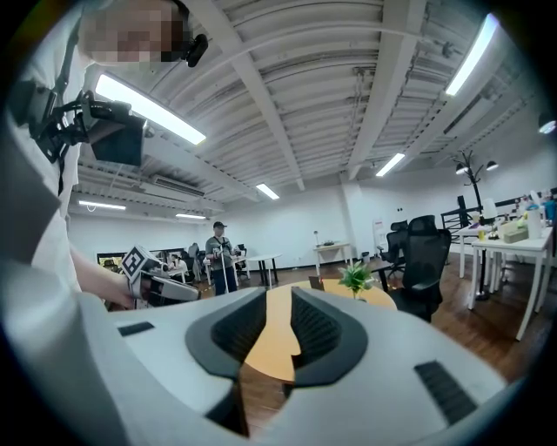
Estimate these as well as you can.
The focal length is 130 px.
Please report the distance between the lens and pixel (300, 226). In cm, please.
448.9
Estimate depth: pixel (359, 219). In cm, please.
377.9
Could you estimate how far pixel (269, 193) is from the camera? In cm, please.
354.0
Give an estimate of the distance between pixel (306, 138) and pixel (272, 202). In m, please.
2.770
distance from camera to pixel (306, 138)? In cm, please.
233.9
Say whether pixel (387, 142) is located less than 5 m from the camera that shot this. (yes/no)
Yes.
